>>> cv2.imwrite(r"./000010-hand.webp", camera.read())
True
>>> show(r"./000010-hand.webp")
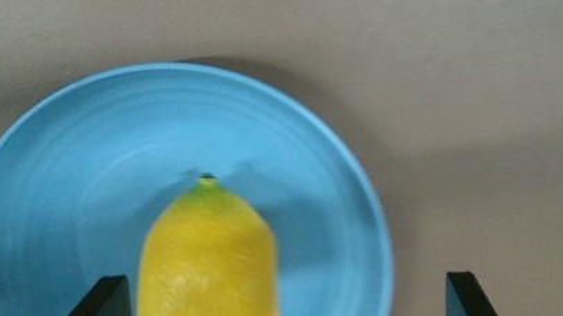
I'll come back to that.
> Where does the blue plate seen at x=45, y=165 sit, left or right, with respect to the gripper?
left
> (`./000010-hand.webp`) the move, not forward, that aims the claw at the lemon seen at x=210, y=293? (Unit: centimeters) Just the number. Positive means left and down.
(3.4, 2.7)
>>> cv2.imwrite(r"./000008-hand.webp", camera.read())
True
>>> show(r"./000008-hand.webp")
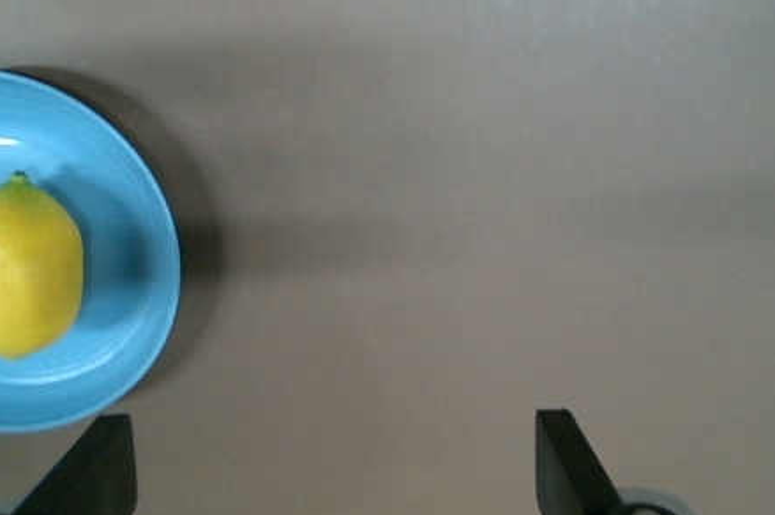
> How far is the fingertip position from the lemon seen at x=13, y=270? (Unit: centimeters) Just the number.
22.1
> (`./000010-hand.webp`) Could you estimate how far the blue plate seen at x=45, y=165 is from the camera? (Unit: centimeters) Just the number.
24.9
